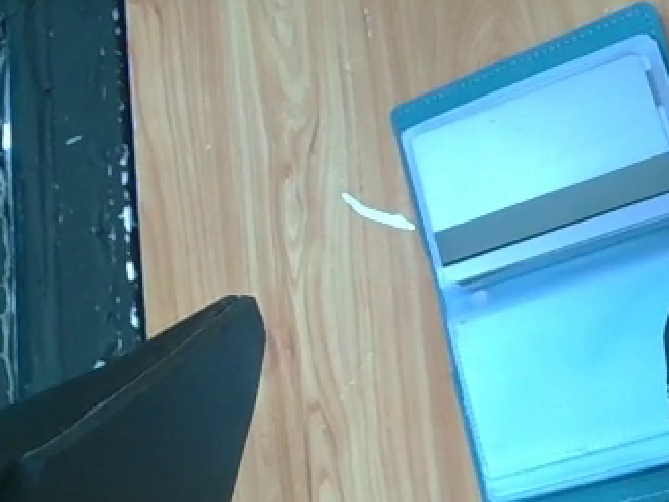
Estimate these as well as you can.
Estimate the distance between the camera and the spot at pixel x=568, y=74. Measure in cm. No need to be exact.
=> 28 cm
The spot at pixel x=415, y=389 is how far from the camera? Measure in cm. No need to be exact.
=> 31 cm
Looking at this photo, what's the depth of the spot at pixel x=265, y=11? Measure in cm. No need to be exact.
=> 37 cm
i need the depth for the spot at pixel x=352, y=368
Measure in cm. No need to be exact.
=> 33 cm
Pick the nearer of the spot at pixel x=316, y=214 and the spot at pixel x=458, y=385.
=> the spot at pixel x=458, y=385
